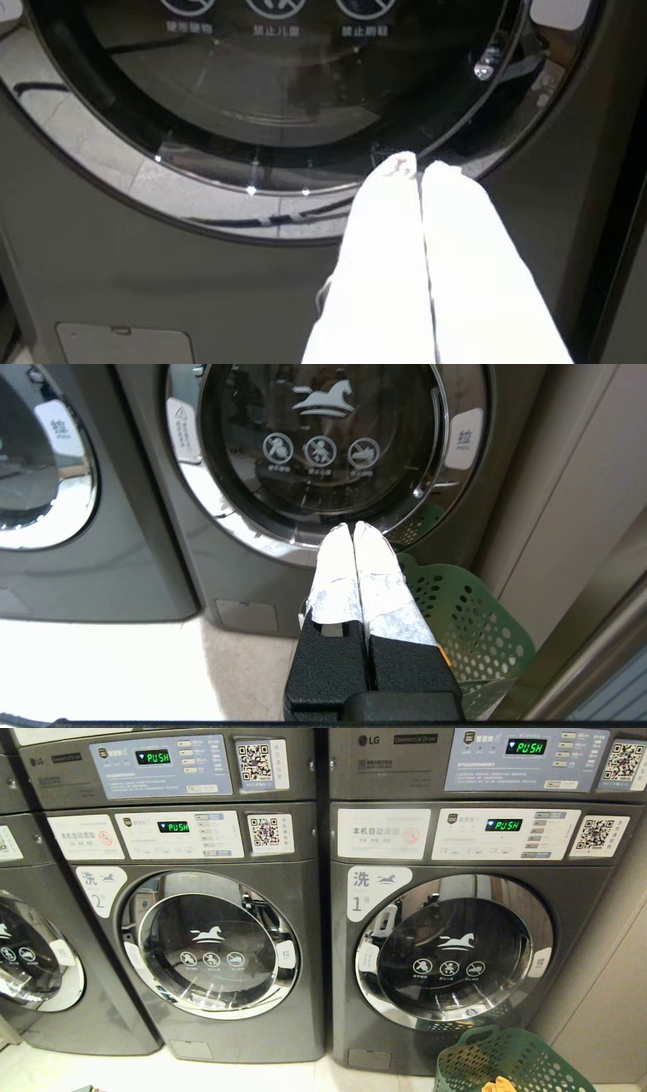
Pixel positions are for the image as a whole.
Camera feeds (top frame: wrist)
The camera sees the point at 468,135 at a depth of 71.8 cm.
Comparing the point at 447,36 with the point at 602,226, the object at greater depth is the point at 602,226.
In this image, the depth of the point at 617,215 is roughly 82.5 cm.
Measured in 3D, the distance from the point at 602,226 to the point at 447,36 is 28.8 cm.
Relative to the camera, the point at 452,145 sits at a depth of 72.4 cm.
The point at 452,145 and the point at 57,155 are 37.4 cm apart.
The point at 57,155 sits 74.7 cm from the camera.
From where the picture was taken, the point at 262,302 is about 85.0 cm away.
